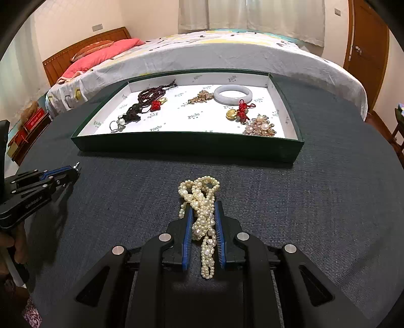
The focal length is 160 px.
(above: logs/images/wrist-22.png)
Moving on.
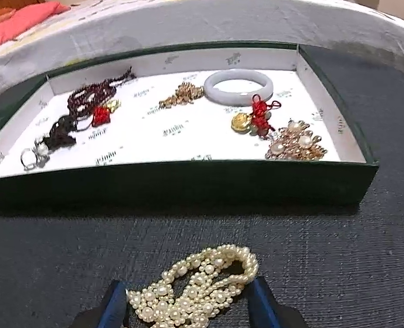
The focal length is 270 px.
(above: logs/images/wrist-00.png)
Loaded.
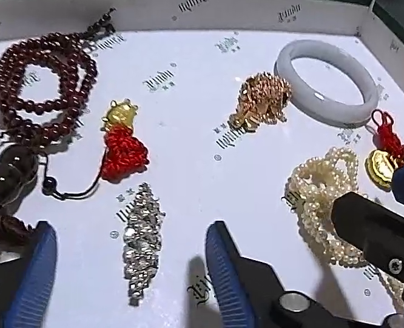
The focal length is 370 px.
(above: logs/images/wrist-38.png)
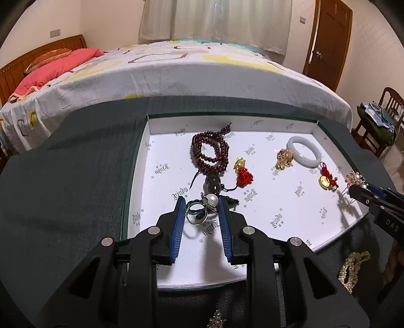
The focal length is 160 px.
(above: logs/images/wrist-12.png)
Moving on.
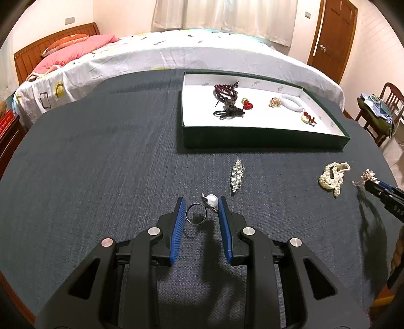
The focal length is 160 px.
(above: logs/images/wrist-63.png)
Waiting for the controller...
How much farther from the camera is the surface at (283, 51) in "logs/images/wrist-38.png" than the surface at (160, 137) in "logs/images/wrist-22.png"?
60 millimeters
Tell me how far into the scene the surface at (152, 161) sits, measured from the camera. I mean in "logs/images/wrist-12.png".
190 millimeters
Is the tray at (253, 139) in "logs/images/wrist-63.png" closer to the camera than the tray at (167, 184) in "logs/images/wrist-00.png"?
no
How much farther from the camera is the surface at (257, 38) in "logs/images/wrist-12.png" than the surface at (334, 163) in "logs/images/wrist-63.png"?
1004 millimeters
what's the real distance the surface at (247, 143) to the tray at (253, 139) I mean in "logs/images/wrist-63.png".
8 millimeters
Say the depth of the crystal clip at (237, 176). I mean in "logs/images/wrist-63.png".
166 millimeters
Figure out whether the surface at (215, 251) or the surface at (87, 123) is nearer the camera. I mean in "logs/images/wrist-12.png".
the surface at (215, 251)
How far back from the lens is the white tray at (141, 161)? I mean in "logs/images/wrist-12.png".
172 millimeters
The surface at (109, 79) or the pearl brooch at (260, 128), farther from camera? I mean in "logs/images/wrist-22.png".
the surface at (109, 79)
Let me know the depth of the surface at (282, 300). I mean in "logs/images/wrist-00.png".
112 millimeters
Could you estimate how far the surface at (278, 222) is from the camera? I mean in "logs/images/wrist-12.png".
142 millimeters
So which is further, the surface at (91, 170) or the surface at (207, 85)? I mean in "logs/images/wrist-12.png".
the surface at (207, 85)
